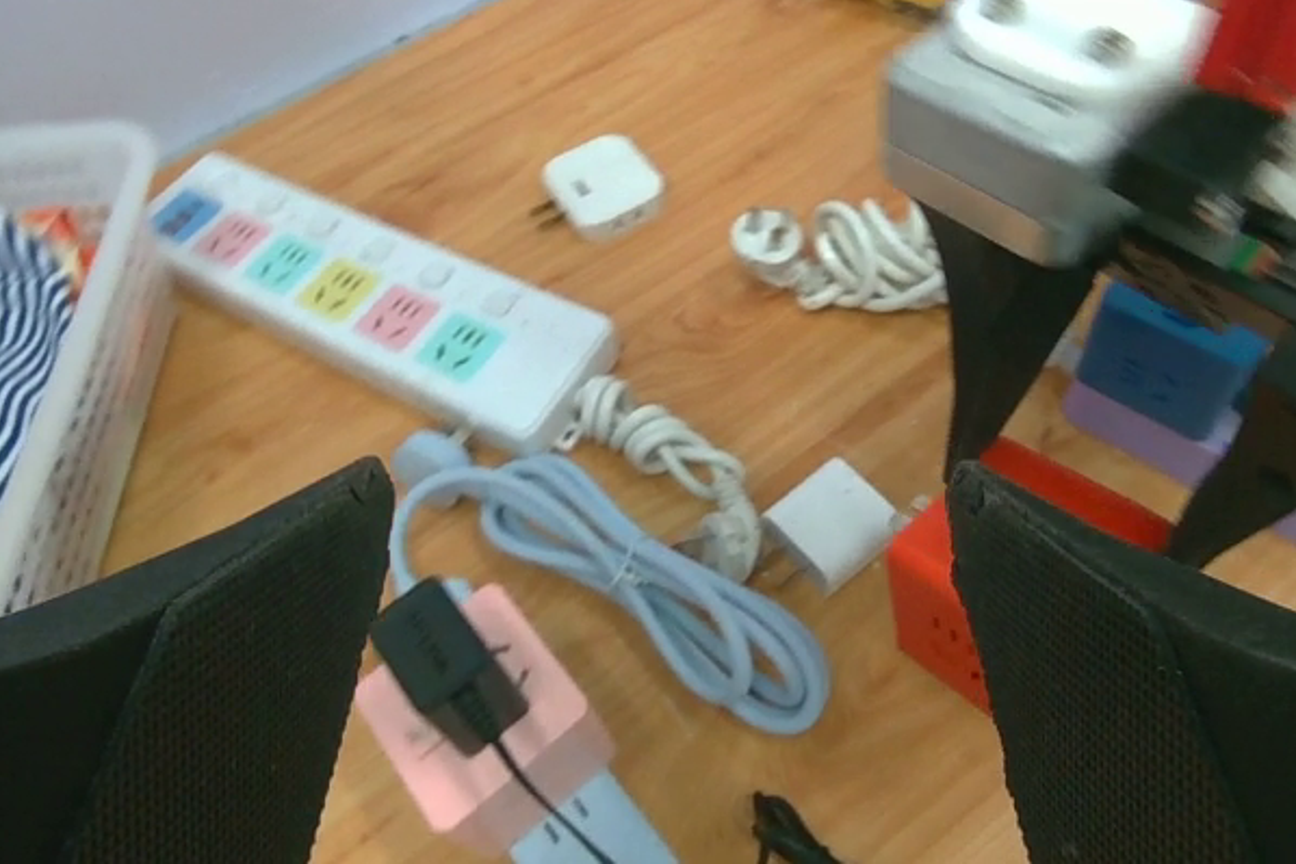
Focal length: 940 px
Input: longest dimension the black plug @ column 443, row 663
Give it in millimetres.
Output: I make the black plug @ column 443, row 663 about 49 millimetres.
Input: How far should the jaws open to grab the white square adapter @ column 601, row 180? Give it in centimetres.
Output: Around 5.9 centimetres across.
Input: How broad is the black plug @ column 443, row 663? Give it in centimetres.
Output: It's about 2.5 centimetres across.
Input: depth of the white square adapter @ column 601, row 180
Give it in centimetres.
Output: About 54.2 centimetres from the camera.
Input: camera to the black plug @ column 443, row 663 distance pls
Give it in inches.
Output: It's about 10.2 inches away.
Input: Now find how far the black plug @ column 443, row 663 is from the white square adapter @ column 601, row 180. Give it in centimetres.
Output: It's about 33.9 centimetres.
